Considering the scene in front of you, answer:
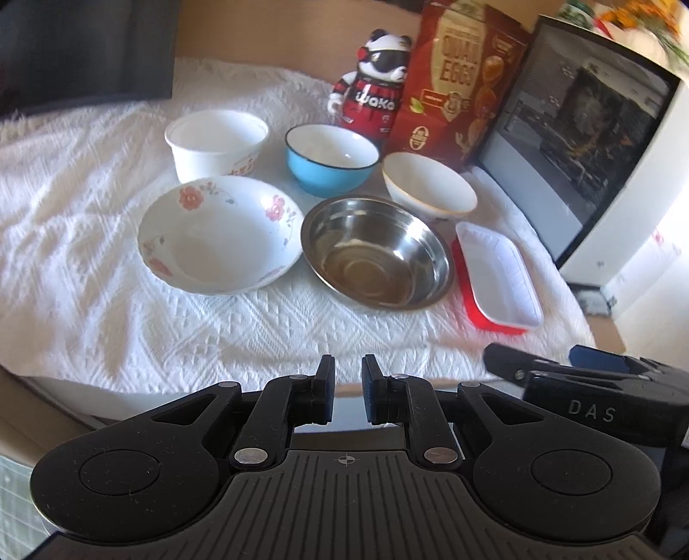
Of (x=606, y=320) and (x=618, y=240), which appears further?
(x=606, y=320)

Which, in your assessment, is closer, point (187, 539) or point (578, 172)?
point (187, 539)

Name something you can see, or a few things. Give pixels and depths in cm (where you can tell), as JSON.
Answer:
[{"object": "white cup-bowl", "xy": [215, 144], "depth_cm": 44.6}, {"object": "white gold-rimmed bowl", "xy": [429, 185], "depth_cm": 49.2}, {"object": "red quail-egg bag", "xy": [460, 77], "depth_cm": 43.5}, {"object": "steel bowl", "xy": [377, 252], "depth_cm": 40.6}, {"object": "blue bowl", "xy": [332, 157]}, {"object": "dark glass door", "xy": [603, 142]}]

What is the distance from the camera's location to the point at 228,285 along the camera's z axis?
321 millimetres

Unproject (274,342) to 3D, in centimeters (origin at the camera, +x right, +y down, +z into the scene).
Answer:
(-6.7, 5.5, 29.9)

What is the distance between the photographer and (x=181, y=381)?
244 millimetres

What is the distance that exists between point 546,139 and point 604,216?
0.217 m

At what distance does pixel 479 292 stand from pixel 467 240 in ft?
0.301

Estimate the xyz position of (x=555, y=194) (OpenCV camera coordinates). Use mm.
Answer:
(358, -151, 451)

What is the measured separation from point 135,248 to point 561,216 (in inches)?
24.21

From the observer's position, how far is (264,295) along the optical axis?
1.073ft

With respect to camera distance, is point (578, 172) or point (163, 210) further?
point (578, 172)

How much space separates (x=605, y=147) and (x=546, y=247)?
0.688ft

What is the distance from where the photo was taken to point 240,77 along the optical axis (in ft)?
1.660

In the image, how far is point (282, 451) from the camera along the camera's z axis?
0.203 feet

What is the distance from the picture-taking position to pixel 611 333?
0.458m

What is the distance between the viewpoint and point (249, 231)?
375mm

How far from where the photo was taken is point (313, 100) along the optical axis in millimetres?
562
